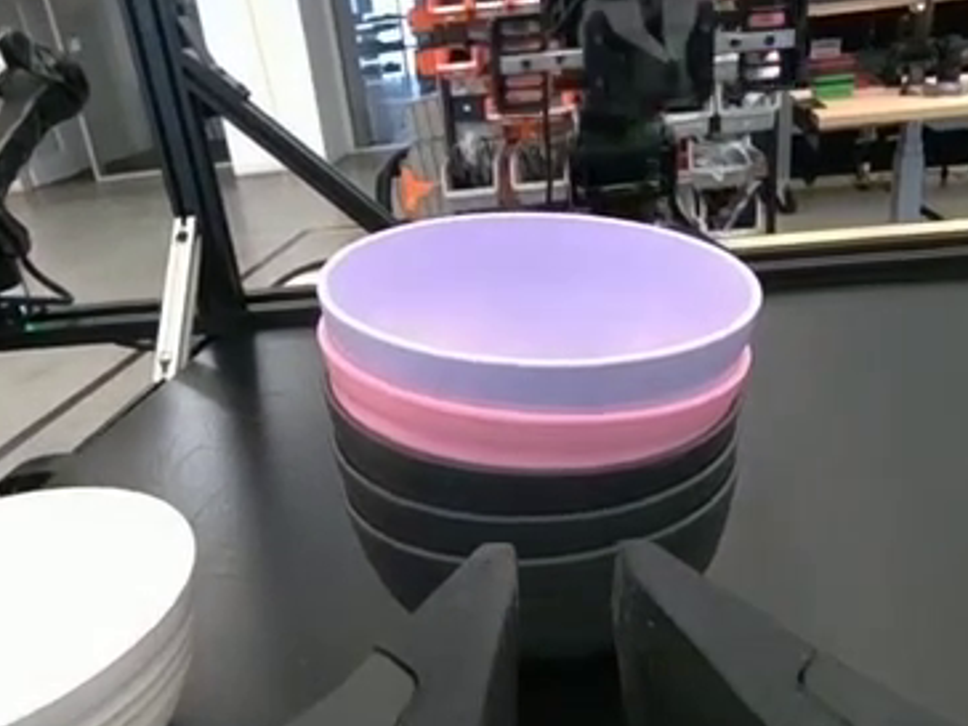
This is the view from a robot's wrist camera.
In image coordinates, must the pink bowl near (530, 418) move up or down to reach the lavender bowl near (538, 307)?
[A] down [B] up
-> [B] up
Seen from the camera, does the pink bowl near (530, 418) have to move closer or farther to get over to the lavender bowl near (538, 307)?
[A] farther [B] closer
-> [A] farther
